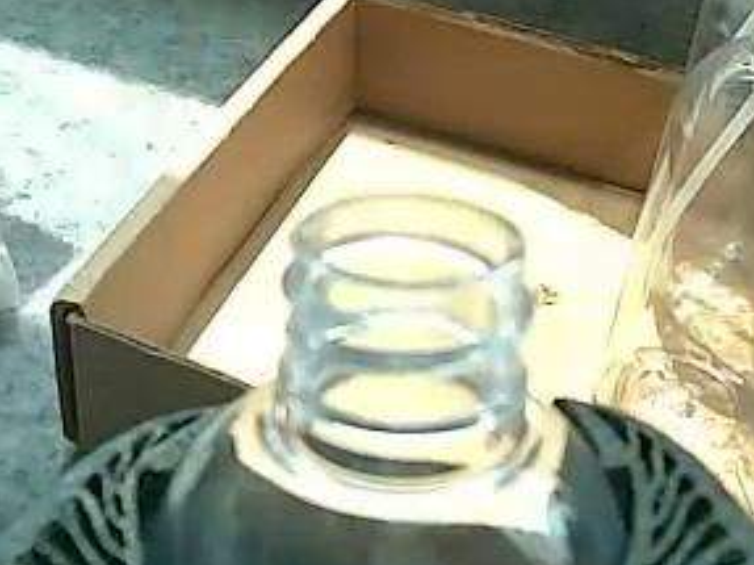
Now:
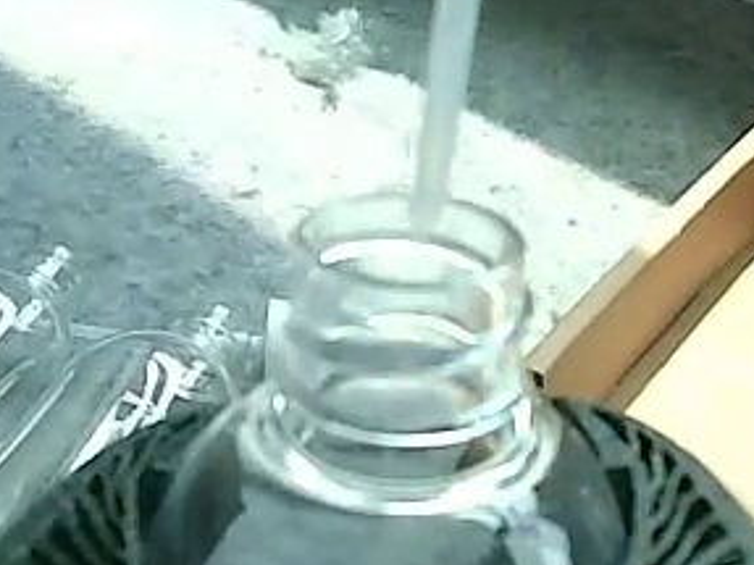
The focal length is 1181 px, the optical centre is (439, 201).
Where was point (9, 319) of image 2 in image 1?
out of view
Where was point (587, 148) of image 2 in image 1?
[163, 68]
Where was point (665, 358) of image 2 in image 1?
[249, 263]
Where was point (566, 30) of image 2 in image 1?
out of view
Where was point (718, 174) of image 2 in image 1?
[269, 70]
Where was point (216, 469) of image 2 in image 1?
on the gripper
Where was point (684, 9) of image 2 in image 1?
out of view
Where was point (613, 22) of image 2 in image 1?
out of view
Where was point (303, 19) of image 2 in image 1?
out of view
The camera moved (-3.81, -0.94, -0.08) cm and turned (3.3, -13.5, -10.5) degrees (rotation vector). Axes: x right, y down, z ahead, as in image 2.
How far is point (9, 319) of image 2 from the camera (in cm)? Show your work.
Match in image 1: out of view, so can't triangulate
Estimated depth ≈ 29.0 cm
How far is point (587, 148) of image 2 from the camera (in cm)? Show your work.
Match in image 1: (163, 68)
Lens distortion: small
Corrected for the turn = (163, 68) rotated by (-3.3, 13.5, 10.5) degrees = (467, 117)
Disparity in x = 467 − 587 = -120 px
Pixels from centre = 467 − 439 = 28 px
Depth = (focal length × move right − pixels from centre × move ahead) / disparity = (1181 × (-3.81) − 28 × (-0.08)) / (-120) = (-4499.61 − (-2.24)) / (-120) = -4497.37 / (-120) = 37.5 cm
